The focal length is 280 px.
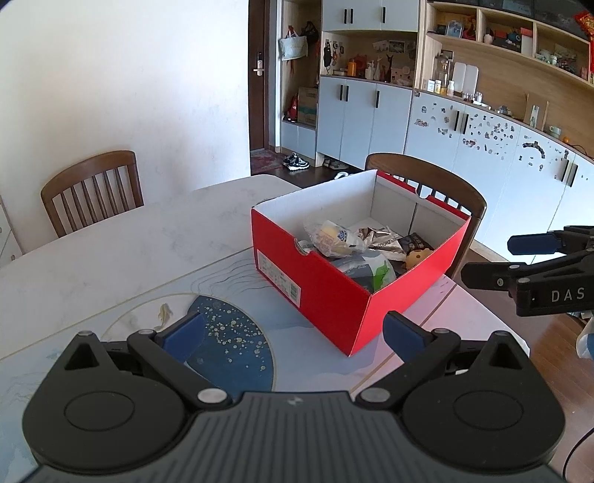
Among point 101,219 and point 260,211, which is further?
point 101,219

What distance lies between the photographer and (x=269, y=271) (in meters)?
0.400

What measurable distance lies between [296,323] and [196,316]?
239mm

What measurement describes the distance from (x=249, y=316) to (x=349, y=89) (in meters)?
2.334

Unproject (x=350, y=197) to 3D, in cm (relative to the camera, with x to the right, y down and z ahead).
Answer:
(10.2, -9.2, 49.9)

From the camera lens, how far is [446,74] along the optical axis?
159.2 cm

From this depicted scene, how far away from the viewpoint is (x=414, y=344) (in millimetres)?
104

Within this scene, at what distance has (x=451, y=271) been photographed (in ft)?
2.701

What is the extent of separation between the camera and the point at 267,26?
94.10 inches

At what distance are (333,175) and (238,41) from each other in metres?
1.803

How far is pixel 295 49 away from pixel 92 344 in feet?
10.621

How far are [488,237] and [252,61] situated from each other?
290.0 cm

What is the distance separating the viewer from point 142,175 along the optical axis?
111.8 cm

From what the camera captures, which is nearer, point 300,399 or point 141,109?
point 300,399

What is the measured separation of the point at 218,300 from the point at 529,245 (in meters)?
0.386

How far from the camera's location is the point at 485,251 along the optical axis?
5.447 feet

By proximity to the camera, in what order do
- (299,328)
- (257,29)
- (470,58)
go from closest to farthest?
(299,328), (470,58), (257,29)

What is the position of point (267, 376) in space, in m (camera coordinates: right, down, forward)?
(-0.030, 0.147, 0.291)

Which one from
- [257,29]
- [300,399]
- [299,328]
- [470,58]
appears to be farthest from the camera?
[257,29]

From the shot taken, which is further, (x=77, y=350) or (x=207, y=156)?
(x=207, y=156)

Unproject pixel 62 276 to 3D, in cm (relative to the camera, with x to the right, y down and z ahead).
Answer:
(-43.9, 5.6, 38.8)

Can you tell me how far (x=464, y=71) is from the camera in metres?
1.477

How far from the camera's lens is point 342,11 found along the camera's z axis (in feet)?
5.659
